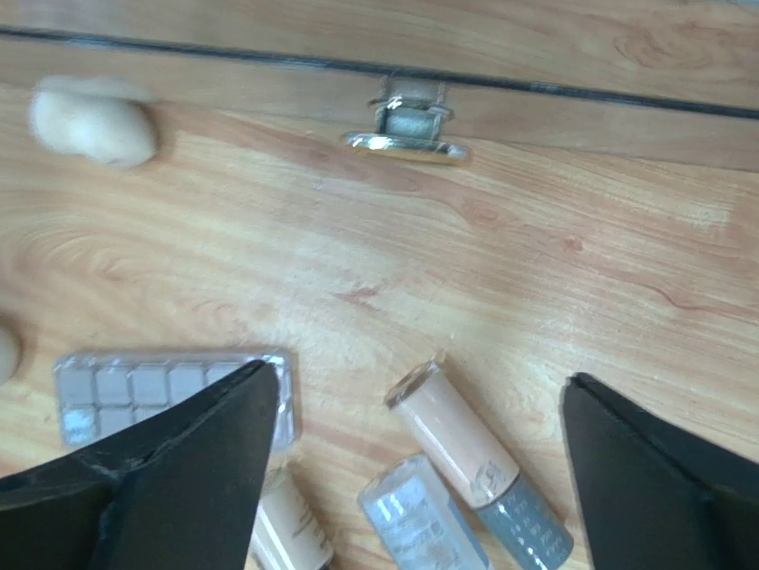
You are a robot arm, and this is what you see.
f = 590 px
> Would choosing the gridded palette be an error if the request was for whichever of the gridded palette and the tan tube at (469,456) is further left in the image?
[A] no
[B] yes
A
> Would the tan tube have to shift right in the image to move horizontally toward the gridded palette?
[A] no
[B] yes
A
